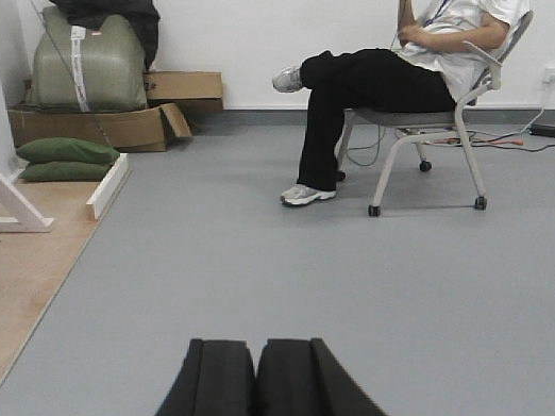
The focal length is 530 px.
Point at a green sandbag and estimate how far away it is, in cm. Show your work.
Location: (59, 148)
Edges: (17, 149), (117, 151)
Span in pixels = sqrt((117 - 17)^2 + (151 - 149)^2) = 100 px
Real span: about 47.3 cm
Distance from the camera = focal length * real span / span in pixels = 530 * 47.3 / 100 = 250.7 cm
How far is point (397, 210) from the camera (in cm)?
236.0
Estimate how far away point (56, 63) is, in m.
2.87
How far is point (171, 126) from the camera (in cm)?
302.7
